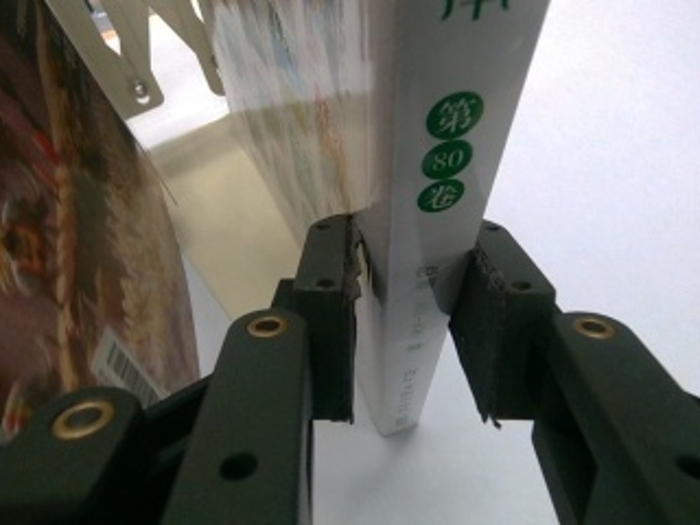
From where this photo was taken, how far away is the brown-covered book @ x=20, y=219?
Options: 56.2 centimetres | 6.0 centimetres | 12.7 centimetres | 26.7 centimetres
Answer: 12.7 centimetres
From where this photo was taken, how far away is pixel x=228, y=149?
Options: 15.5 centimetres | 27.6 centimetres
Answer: 27.6 centimetres
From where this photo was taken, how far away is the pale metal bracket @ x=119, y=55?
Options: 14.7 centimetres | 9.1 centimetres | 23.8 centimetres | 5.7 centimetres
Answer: 23.8 centimetres
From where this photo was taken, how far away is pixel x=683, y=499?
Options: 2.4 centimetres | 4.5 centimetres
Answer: 4.5 centimetres
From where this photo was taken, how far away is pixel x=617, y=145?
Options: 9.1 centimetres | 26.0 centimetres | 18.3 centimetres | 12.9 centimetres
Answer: 26.0 centimetres
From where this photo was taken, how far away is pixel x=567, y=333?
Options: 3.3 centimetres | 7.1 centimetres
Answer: 7.1 centimetres
